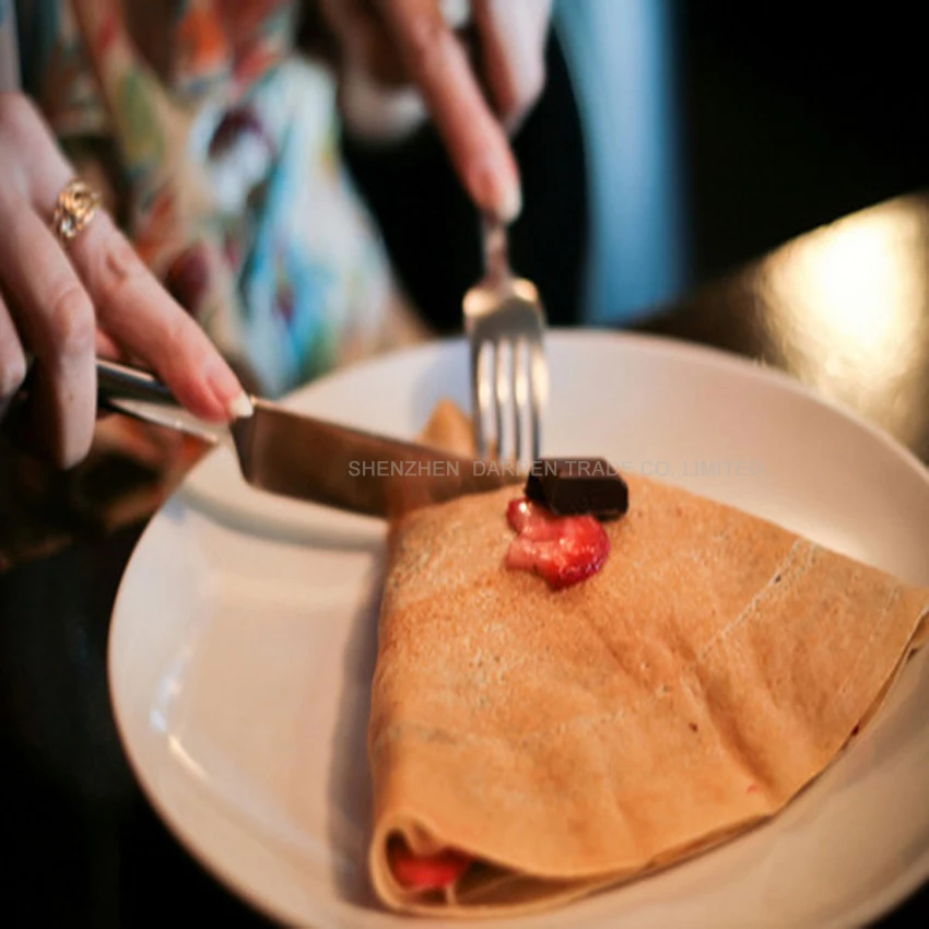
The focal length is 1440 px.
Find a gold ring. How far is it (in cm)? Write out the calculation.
Location: (73, 209)
Edges: (59, 239), (86, 184)
Span in the image = √((86 − 59)² + (239 − 184)²) = 61 px
Actual span ≈ 1.8 cm
Depth = focal length × actual span ÷ span in the image = 1440 × 1.8 ÷ 61 = 42.5 cm
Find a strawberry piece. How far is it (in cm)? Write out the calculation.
Location: (555, 544)
Edges: (507, 520), (603, 562)
Span in the image = √((603 − 507)² + (562 − 520)²) = 105 px
Actual span ≈ 2.9 cm
Depth = focal length × actual span ÷ span in the image = 1440 × 2.9 ÷ 105 = 39.8 cm
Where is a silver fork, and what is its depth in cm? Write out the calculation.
Location: (506, 355)
Edges: (495, 220), (515, 460)
Span in the image = √((515 − 495)² + (460 − 220)²) = 241 px
Actual span ≈ 7.9 cm
Depth = focal length × actual span ÷ span in the image = 1440 × 7.9 ÷ 241 = 47.2 cm
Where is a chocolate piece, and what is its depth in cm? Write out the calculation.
Location: (578, 486)
Edges: (528, 479), (628, 496)
Span in the image = √((628 − 528)² + (496 − 479)²) = 101 px
Actual span ≈ 2.8 cm
Depth = focal length × actual span ÷ span in the image = 1440 × 2.8 ÷ 101 = 39.9 cm
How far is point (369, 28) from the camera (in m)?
0.58
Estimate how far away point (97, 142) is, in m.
0.54
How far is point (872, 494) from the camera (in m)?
0.42
